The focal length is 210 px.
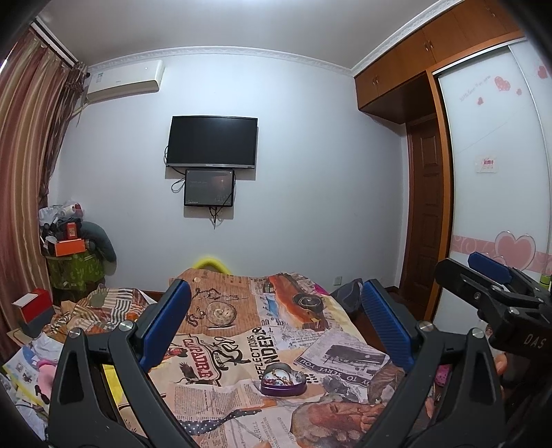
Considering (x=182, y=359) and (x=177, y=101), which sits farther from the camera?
(x=177, y=101)

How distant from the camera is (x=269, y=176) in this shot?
1.753m

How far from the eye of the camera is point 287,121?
1.748 m

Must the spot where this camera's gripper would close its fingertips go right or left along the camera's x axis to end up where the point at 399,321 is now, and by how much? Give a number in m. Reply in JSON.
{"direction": "right", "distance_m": 0.062}

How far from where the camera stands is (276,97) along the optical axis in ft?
5.598

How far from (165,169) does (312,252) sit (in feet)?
4.864

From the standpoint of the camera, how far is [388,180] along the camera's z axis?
2.049 metres

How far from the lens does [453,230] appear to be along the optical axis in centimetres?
99.3

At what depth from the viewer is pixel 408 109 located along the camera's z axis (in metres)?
1.608

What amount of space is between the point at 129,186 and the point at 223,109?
1.042 metres

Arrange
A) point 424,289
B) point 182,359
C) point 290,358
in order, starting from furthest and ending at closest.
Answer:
point 424,289 → point 290,358 → point 182,359

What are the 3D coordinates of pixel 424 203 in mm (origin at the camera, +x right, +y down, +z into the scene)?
(1526, -195, 1801)

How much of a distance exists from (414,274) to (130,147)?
3.045m

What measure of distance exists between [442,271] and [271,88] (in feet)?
6.681

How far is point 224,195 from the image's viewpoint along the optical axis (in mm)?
1605

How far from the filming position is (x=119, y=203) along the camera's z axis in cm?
144.9

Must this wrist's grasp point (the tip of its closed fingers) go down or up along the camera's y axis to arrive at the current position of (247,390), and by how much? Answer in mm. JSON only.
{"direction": "down", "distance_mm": 327}

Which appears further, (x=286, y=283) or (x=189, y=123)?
(x=189, y=123)

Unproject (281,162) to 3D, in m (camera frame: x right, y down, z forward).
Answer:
(0.038, -0.508, 1.765)

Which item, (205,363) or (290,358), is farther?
(290,358)

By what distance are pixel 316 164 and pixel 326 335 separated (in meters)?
1.535

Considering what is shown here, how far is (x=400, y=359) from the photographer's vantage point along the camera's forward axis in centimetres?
7.4

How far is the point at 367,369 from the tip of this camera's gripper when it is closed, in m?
0.479

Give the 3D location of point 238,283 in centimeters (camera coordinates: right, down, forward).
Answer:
(-20.5, 32.5, 107.8)

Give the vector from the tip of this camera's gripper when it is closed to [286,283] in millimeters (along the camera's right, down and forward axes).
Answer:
(53, 292, 975)

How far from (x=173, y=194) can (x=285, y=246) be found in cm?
104.2

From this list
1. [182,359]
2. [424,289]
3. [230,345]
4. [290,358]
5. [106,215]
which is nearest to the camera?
[182,359]
